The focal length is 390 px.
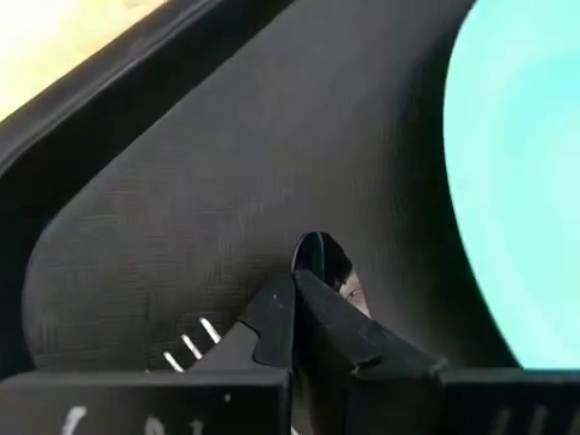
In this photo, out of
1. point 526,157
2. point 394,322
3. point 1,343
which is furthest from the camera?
point 526,157

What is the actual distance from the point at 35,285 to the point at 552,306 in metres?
0.21

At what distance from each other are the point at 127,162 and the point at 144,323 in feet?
0.17

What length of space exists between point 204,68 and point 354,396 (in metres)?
0.12

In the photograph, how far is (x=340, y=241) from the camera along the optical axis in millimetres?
154

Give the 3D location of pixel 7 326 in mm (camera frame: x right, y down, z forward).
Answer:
(-76, 30, 98)

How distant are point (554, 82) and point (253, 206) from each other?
17.6 centimetres

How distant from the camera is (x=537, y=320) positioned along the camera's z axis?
171 mm

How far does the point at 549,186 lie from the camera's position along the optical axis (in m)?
0.20

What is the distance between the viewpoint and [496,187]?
0.18m

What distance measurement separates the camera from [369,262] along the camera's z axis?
157 mm

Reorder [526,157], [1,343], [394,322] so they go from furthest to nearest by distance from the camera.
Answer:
[526,157] > [394,322] > [1,343]

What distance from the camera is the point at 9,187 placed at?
0.10 meters

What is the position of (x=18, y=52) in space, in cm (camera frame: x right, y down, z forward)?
(-8.9, -5.4, 12.0)

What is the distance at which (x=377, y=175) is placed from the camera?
0.553 feet

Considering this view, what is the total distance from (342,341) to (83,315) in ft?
0.28

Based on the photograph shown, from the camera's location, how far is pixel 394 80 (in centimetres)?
18.6

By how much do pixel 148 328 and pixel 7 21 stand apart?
0.11 m

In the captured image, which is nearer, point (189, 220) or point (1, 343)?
point (1, 343)

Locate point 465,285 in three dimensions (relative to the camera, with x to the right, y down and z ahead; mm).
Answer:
(74, 29, 173)

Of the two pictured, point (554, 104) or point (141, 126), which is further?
point (554, 104)

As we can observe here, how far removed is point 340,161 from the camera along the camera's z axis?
0.16m

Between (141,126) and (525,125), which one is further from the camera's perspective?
(525,125)

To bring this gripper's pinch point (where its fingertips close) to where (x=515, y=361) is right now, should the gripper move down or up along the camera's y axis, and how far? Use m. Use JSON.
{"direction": "down", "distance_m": 0.040}

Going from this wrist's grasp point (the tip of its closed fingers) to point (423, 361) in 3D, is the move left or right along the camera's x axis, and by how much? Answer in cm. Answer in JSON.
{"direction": "right", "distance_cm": 2.0}

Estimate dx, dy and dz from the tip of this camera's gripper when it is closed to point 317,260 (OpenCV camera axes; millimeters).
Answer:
(9, -5, 32)

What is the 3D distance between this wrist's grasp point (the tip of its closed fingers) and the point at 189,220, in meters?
0.04
